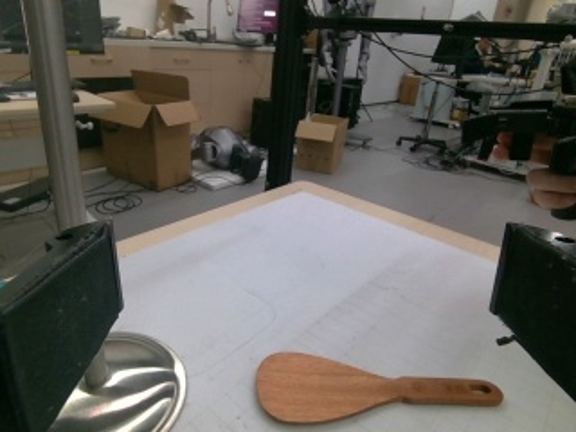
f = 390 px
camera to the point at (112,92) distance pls 2.39 m.
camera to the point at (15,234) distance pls 1.68 m.
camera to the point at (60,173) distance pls 0.24 m.
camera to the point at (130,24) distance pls 2.71 m.
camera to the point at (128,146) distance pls 2.24 m.
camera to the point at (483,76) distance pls 3.78 m.
